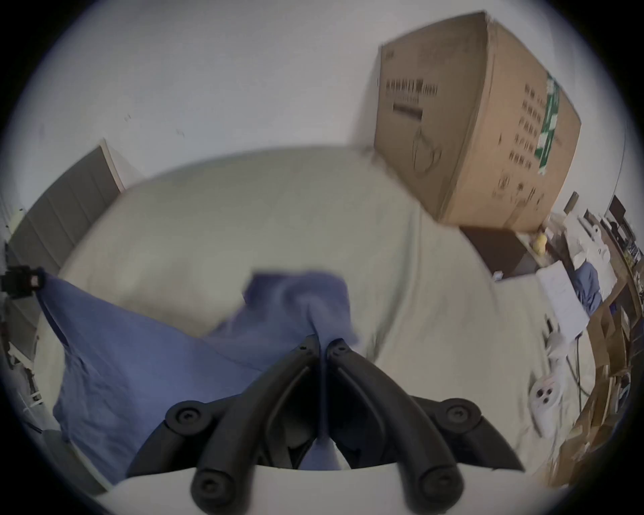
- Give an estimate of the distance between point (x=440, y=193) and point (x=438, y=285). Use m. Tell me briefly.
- About 0.226 m.
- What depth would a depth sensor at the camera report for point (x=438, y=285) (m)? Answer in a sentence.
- It's 0.271 m away.
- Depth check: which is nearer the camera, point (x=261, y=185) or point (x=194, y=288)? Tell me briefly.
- Should be point (x=194, y=288).
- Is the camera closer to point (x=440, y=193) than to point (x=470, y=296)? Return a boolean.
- False
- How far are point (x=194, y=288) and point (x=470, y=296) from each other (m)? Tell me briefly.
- approx 0.458 m
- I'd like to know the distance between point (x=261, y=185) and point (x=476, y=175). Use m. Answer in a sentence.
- It comes to 0.528 m.
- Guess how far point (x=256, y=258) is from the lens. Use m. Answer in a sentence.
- I'd estimate 0.310 m.
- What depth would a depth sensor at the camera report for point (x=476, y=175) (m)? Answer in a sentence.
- The depth is 0.283 m.
